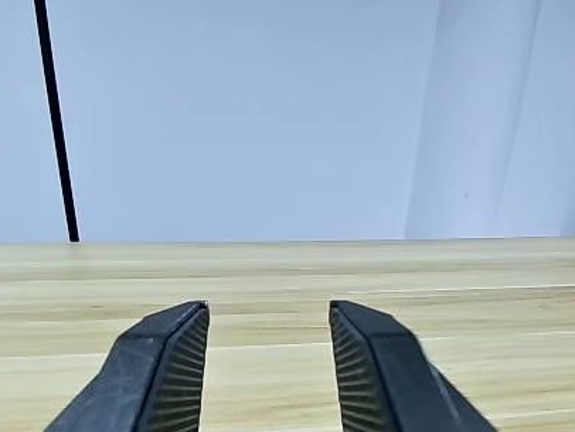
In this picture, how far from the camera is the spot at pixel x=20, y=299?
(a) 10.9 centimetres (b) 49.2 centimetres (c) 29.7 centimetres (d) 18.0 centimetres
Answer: b
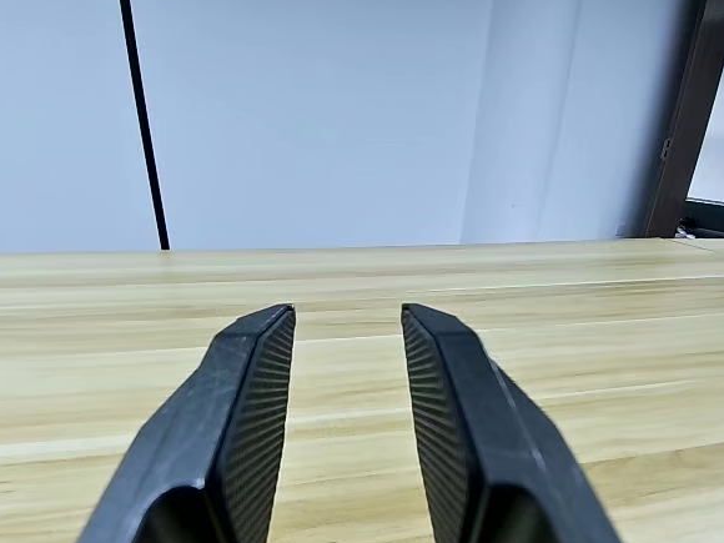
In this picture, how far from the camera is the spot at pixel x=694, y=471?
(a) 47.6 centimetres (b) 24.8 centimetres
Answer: b
